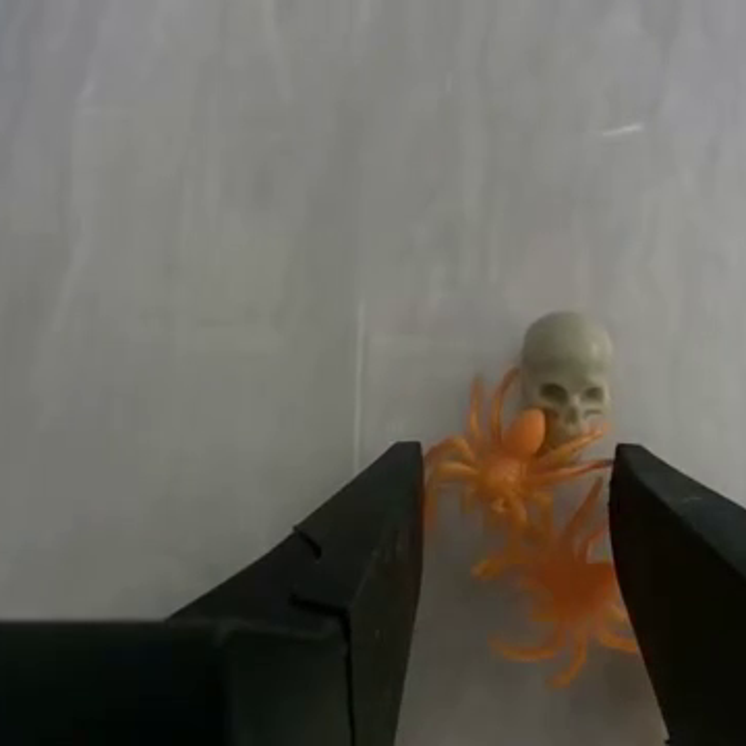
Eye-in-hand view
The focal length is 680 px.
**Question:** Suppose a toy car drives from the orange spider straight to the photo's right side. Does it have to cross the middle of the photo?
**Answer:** No.

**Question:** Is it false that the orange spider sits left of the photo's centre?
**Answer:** Yes.

